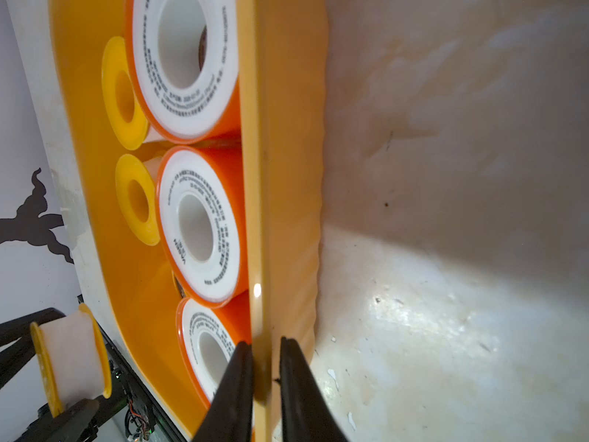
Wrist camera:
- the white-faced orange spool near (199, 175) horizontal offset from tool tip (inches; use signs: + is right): -1.2
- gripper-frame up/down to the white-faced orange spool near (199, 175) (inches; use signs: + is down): -2.1
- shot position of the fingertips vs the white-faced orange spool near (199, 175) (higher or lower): lower
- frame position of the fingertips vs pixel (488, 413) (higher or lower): higher
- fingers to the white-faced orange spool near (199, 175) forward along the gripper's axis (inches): 1.6
